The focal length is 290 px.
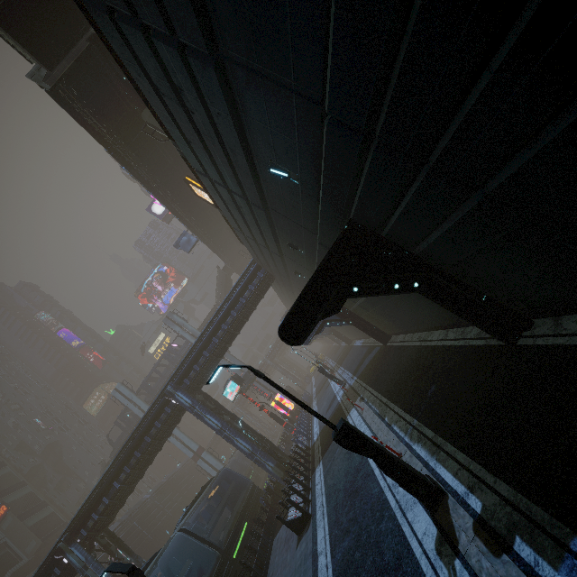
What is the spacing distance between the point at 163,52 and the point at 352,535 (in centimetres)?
1331

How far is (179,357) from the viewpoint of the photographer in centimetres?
4834

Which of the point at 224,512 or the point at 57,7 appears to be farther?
the point at 224,512

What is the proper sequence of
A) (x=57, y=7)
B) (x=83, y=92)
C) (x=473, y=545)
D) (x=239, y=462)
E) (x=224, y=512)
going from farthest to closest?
(x=239, y=462) > (x=224, y=512) > (x=83, y=92) > (x=57, y=7) > (x=473, y=545)

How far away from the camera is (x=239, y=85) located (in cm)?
583

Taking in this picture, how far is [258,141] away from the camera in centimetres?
732

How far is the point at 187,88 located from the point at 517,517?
33.6ft

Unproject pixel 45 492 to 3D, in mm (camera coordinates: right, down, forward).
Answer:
(-56216, 47246, 66750)

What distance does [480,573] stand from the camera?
443 centimetres

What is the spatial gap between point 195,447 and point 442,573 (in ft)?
156

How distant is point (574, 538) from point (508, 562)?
1.06 metres

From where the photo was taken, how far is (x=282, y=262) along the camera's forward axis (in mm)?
18438

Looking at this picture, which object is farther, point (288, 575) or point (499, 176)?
point (288, 575)

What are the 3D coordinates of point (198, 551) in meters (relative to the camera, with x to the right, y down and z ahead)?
(-4.69, 13.75, 15.09)

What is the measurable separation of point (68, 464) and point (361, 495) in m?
86.3

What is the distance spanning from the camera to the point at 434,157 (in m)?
4.36

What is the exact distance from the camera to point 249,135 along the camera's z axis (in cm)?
735

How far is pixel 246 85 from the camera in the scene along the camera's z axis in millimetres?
5699

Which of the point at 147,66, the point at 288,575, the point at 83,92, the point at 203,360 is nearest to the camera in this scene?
the point at 147,66

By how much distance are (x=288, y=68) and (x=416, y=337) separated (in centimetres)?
1266

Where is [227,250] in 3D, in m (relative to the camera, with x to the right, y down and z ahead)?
(-9.73, -6.13, 46.12)

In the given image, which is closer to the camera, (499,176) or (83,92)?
(499,176)

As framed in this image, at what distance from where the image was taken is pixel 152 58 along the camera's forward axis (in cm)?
640
